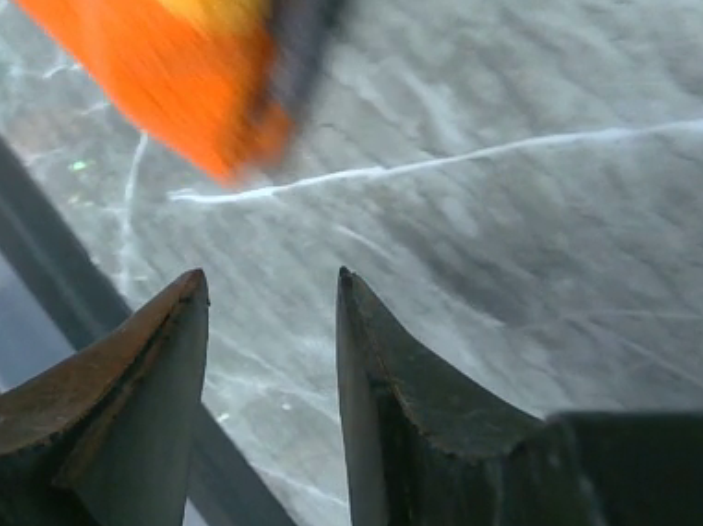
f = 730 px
Q: In this picture, how far from the camera is point <602, 139>? [centimetres]
A: I'd estimate 11.5 cm.
Q: Tell me the distance from the camera to point <393, 491>. [centimetres]
A: Close to 7.1 cm.
Q: Need to know how much deeper point <203, 237> is than point <617, 283>. [centimetres]
A: Depth difference is 9.9 cm.
Q: Distance of point <301, 521> from camera < 61 cm?
A: Yes.
Q: Which of these is closer to the viewer: point <410, 292> or point <626, 390>?
A: I'd say point <626, 390>.
